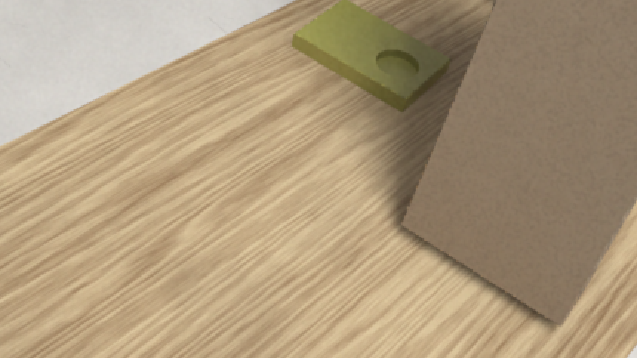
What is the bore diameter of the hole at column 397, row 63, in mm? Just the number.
20
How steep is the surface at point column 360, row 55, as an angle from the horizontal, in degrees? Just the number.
0
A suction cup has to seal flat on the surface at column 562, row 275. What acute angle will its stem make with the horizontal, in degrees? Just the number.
11
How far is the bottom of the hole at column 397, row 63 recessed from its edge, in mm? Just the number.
4
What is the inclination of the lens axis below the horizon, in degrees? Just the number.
46
